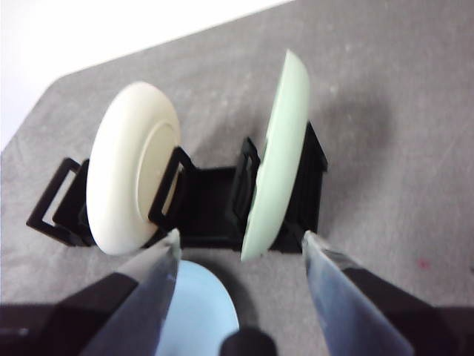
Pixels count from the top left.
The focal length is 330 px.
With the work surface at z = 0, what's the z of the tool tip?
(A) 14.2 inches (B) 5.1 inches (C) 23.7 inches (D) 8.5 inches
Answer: (D)
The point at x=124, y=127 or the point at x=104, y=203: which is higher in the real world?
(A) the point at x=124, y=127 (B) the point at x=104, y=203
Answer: (A)
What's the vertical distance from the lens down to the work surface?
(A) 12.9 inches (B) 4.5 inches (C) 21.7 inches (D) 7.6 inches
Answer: (A)
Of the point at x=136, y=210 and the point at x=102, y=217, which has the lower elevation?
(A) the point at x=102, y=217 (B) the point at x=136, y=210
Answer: (B)
